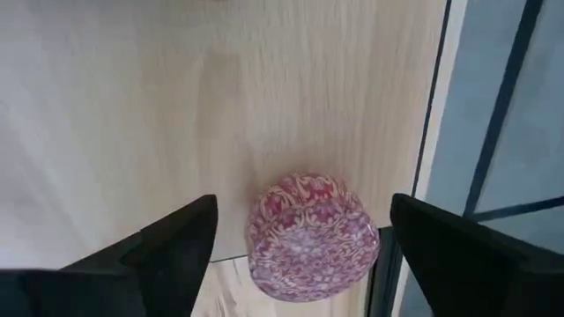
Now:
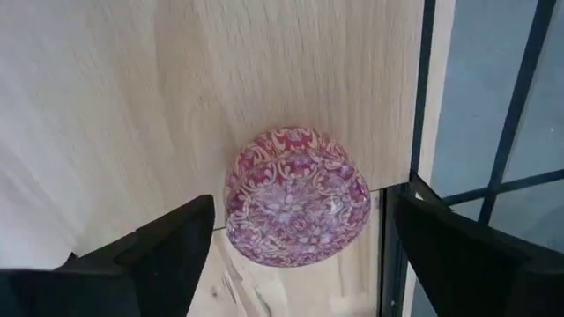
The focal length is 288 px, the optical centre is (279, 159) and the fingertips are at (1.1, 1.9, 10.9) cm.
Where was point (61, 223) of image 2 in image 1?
[74, 240]
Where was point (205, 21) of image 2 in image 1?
[247, 80]
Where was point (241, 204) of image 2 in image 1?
[267, 245]
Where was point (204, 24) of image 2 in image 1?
[245, 82]
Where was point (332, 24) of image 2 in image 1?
[356, 85]
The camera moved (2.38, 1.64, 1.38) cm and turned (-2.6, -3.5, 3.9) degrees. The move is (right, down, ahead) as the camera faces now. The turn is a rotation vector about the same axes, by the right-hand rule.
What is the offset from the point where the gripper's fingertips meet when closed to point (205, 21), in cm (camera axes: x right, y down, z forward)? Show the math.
Same point in image 1: (247, 80)
Lens distortion: small
Without the rotation = (247, 80) rotated by (2.6, 3.5, -3.9) degrees = (259, 68)
Parallax in x = 259 − 205 = 54 px
Pixels from centre = 259 − 279 = -20 px
Depth = (focal length × move right − pixels from centre × move ahead) ÷ parallax = (288 × 2.38 − (-20) × 1.38) ÷ 54 = (685.44 − (-27.6)) ÷ 54 = 713.04 ÷ 54 = 13.2 cm
Right of the camera = (x − centre x) × depth ÷ focal length = (205 − 279) × 13.2 ÷ 288 = -3.4 cm
Down from the camera = (y − centre y) × depth ÷ focal length = (21 − 159) × 13.2 ÷ 288 = -6.3 cm
Offset = (right, down, depth) − fingertips = (-3.4, -6.3, 13.2) − (1.1, 1.9, 10.9) = (-4.5, -8.2, 2.3) cm
Would closing now pinch that exact spot? no
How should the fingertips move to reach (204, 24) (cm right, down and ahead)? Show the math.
Same point in image 1: (245, 82)
Lens distortion: small
Without the rotation = (245, 82) rotated by (2.6, 3.5, -3.9) degrees = (257, 70)
Parallax in x = 257 − 204 = 53 px
Pixels from centre = 257 − 279 = -22 px
Depth = (focal length × move right − pixels from centre × move ahead) ÷ parallax = (288 × 2.38 − (-22) × 1.38) ÷ 53 = (685.44 − (-30.36)) ÷ 53 = 715.8 ÷ 53 = 13.5 cm
Right of the camera = (x − centre x) × depth ÷ focal length = (204 − 279) × 13.5 ÷ 288 = -3.5 cm
Down from the camera = (y − centre y) × depth ÷ focal length = (24 − 159) × 13.5 ÷ 288 = -6.3 cm
Offset = (right, down, depth) − fingertips = (-3.5, -6.3, 13.5) − (1.1, 1.9, 10.9) = (-4.6, -8.2, 2.6) cm
Would closing now pinch that exact spot? no
